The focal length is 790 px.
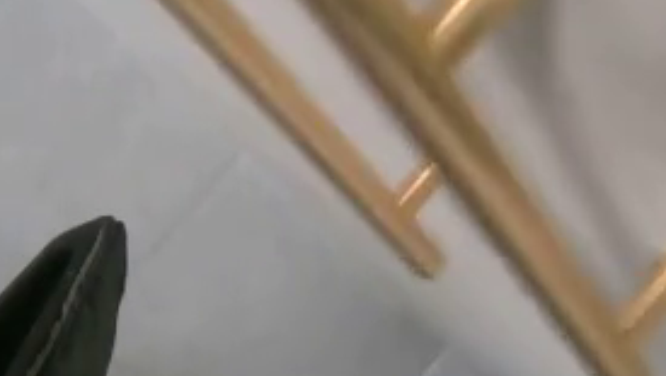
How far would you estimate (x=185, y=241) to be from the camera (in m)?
0.679

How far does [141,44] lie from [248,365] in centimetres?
32.3

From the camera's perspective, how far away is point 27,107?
1.905 ft

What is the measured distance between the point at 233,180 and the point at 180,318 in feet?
0.445

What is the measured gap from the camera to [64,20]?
569 mm

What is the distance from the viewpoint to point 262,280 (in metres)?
0.729

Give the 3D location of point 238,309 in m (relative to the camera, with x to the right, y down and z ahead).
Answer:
(-0.085, 0.112, 0.730)

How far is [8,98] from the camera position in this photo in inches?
22.55

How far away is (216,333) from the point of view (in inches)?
28.74

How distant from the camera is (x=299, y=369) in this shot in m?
0.792

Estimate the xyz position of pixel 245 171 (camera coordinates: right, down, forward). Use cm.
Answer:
(-7.2, -1.3, 67.8)

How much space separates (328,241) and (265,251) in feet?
0.205

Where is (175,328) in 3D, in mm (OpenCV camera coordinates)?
(-139, 126, 708)

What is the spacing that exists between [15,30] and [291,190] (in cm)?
25.3

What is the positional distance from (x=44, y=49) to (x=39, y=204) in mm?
117

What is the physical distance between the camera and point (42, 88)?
22.82 inches

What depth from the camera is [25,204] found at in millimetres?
606
